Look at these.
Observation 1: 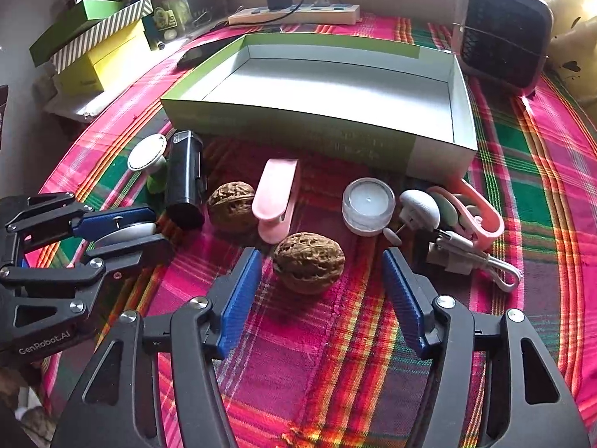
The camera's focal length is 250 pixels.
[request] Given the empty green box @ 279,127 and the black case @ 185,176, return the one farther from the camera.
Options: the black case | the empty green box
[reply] the empty green box
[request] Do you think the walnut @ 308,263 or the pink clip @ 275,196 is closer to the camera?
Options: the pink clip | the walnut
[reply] the walnut
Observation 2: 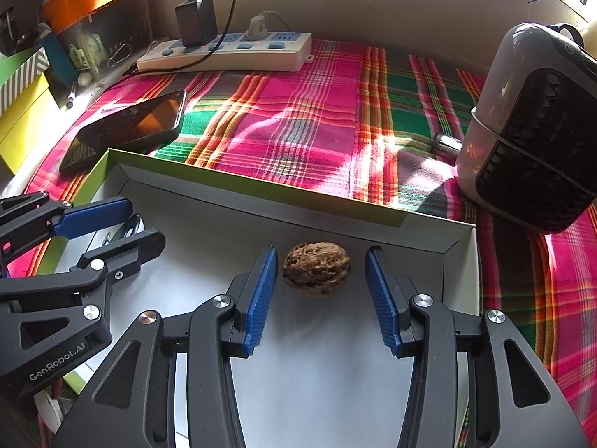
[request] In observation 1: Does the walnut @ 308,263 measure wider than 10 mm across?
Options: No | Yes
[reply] Yes
